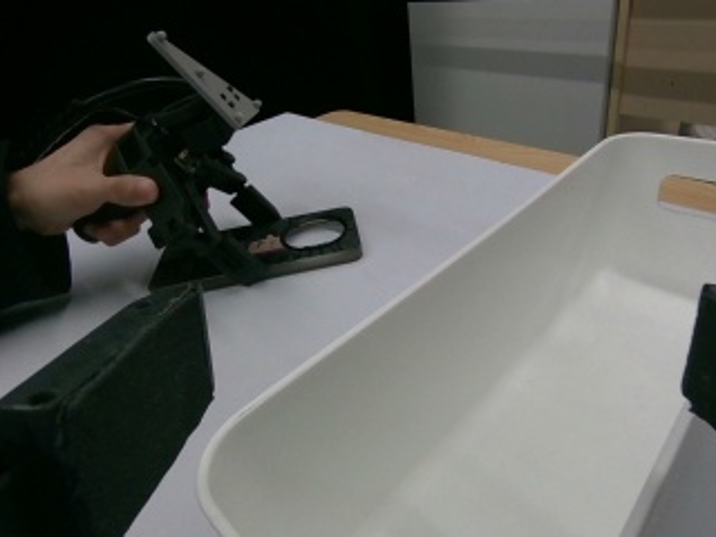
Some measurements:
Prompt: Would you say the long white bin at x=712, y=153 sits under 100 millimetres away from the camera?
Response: no

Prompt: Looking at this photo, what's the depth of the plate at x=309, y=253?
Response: 376 millimetres

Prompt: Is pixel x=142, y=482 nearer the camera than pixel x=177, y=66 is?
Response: yes

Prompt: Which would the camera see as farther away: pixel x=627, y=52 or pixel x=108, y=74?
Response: pixel x=627, y=52

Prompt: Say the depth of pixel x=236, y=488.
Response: 142 millimetres

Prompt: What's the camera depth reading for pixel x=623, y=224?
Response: 283 millimetres

